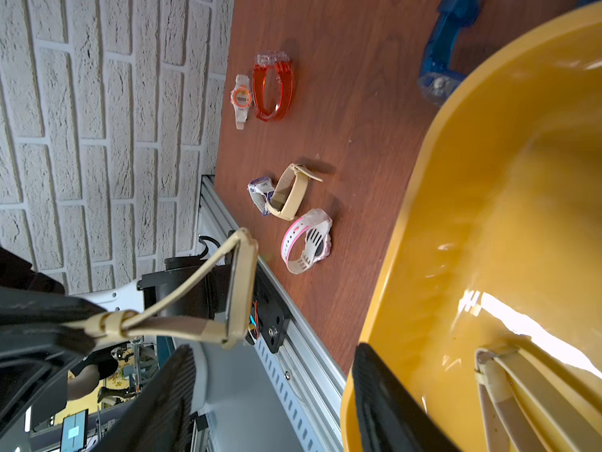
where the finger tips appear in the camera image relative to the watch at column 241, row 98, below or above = Below.
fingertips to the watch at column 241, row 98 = 361mm.
